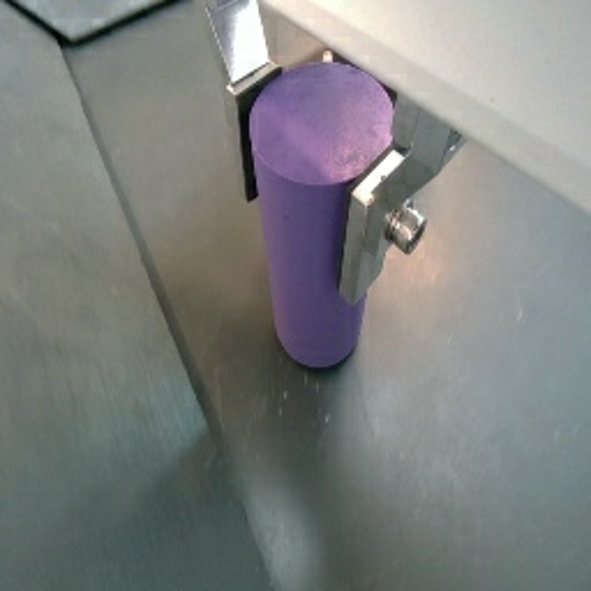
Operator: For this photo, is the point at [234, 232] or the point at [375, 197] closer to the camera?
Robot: the point at [375, 197]
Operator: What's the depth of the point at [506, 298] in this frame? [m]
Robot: 0.211 m
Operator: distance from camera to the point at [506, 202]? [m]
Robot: 0.243 m
